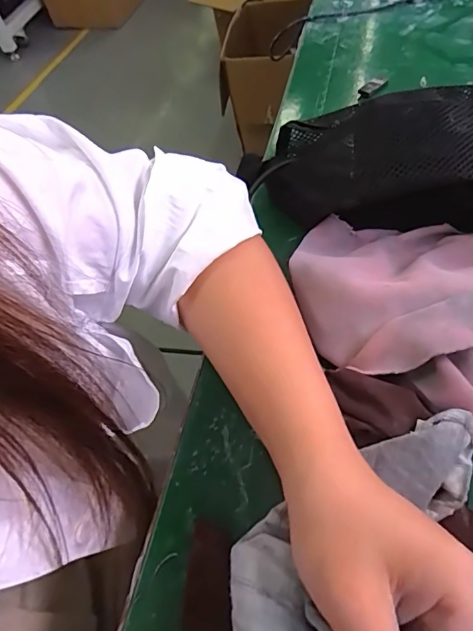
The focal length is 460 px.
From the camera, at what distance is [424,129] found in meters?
0.297

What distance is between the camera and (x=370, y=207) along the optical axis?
0.319 m

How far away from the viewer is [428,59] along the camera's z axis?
0.483 metres

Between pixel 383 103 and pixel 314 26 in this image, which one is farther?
pixel 314 26

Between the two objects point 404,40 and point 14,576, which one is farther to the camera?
point 404,40

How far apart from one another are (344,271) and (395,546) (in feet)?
0.558

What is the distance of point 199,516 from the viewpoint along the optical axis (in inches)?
10.77

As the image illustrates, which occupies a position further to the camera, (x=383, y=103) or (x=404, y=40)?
(x=404, y=40)

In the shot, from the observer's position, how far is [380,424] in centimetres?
24.8

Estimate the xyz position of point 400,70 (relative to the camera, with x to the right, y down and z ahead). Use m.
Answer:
(0.196, -0.289, 0.481)

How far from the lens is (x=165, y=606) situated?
257mm

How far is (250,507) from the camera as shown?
0.889 feet

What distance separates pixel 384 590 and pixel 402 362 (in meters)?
0.115

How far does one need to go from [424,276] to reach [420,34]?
1.410 ft

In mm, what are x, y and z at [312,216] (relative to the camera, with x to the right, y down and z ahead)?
(65, -82, 353)

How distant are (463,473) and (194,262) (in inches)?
7.25

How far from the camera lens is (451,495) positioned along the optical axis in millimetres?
224

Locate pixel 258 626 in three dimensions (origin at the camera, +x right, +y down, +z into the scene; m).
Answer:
(0.013, 0.120, 0.198)

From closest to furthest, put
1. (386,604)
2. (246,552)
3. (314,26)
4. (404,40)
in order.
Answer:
(386,604) → (246,552) → (404,40) → (314,26)

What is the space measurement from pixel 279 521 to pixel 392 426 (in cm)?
7.5

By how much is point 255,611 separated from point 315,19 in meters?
0.651

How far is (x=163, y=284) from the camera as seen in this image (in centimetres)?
29.9

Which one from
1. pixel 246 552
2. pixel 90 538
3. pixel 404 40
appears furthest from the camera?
pixel 404 40
